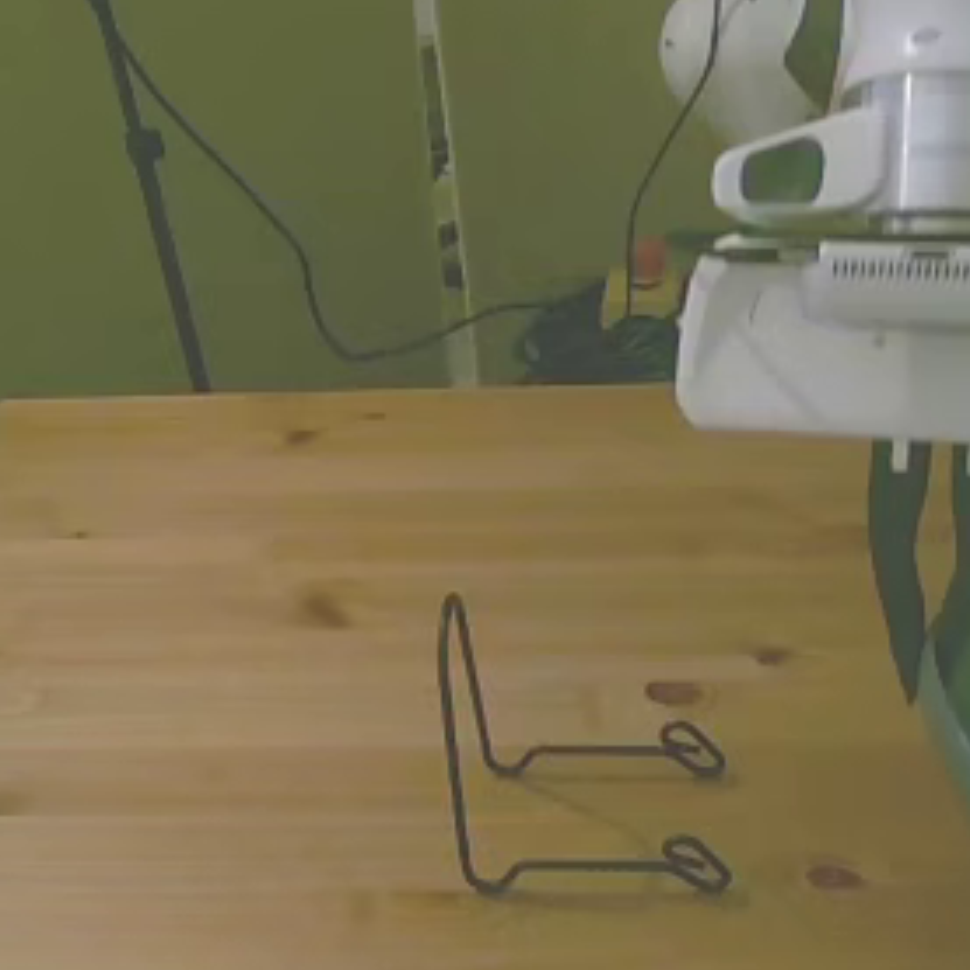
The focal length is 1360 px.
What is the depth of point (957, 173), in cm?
45.7
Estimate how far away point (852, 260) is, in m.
0.491
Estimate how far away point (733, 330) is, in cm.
51.2
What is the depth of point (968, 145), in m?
0.455
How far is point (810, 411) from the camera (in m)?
0.504
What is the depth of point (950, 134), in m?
0.456
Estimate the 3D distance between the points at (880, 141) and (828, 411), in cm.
9.8
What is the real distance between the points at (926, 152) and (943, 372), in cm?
7.9
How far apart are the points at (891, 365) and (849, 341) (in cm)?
1.8
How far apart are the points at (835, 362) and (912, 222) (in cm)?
5.7
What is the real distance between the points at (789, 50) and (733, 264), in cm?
10.8
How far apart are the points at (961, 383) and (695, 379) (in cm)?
9.8
